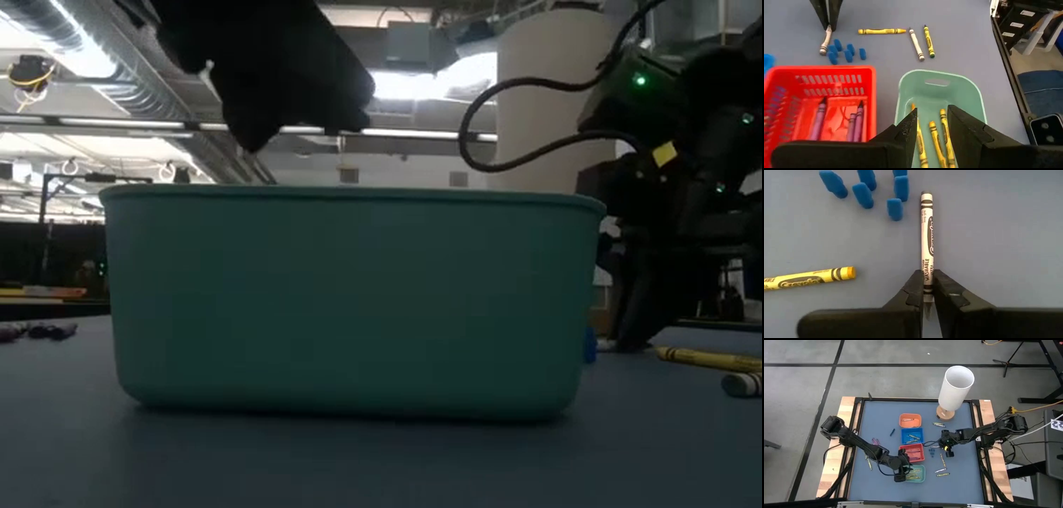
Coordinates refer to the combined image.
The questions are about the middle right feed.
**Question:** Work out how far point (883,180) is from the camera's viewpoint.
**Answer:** 11.8cm

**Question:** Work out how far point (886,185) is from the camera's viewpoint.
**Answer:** 11.7cm

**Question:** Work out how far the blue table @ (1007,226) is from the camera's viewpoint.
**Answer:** 11.8cm

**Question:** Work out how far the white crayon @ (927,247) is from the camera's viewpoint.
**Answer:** 10.6cm

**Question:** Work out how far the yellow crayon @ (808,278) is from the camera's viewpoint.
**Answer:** 10.0cm

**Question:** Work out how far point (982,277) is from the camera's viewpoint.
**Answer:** 11.2cm

